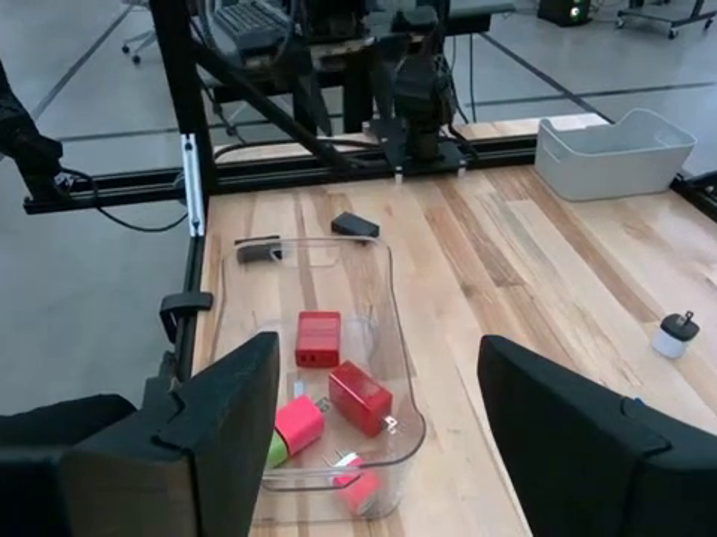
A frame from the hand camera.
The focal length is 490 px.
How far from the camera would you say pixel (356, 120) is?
120.5 cm
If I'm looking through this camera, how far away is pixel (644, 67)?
393.5 cm
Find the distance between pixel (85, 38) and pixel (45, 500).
548.4 cm
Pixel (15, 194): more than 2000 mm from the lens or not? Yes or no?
yes
